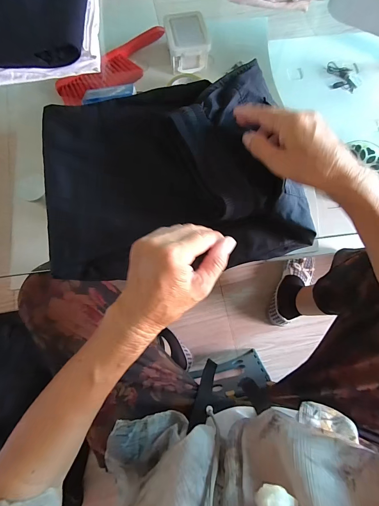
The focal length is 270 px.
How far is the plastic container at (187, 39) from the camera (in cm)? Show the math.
Edges: (187, 12), (187, 73)
True span ≈ 14.8 cm
Span in the image = 73 - 12 = 61 px
Depth = focal length · true span / span in the image = 270 · 14.8 / 61 = 65.5 cm
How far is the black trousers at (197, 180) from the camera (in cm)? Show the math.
Edges: (48, 260), (309, 203)
True span ≈ 37.5 cm
Span in the image = √((309 - 48)² + (260 - 203)²) = 267 px
Depth = focal length · true span / span in the image = 270 · 37.5 / 267 = 37.9 cm
